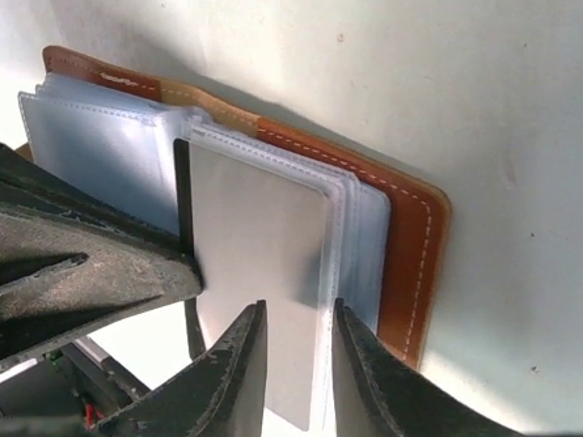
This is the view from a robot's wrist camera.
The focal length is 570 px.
I'd like the distance from the camera to pixel (303,403). I need it in inches. Reply in plain English.

Looking through the camera, pixel (303,403) is about 6.8in away.

What distance separates pixel (574,156) from the camera? I need it in inches. Reply in plain English.

The depth of pixel (574,156) is 3.7in.

Check: pixel (172,165) nearer than 10in to camera? Reply YES or NO.

YES.

